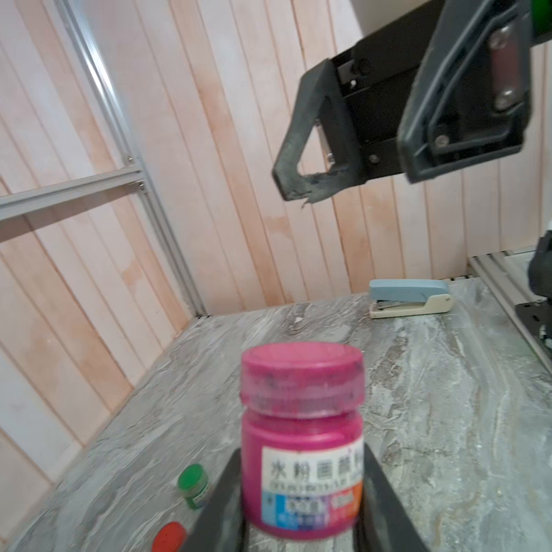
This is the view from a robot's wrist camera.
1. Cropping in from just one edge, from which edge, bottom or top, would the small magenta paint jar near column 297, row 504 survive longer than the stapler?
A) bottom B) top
B) top
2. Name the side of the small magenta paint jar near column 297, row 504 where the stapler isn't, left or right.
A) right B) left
B) left
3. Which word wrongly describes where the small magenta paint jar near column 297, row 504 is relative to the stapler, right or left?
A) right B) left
A) right
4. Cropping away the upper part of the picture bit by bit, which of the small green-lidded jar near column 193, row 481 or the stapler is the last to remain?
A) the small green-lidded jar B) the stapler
A) the small green-lidded jar
